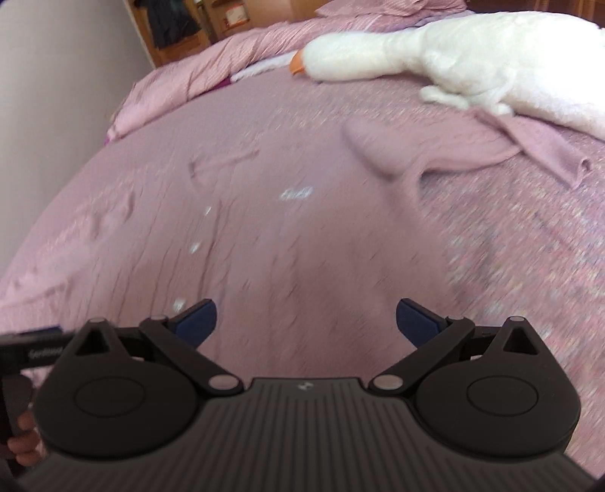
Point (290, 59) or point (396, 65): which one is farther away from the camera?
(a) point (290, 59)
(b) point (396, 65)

a

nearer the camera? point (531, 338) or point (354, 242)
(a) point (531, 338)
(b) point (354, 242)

a

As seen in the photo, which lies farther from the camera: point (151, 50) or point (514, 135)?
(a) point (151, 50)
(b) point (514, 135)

a

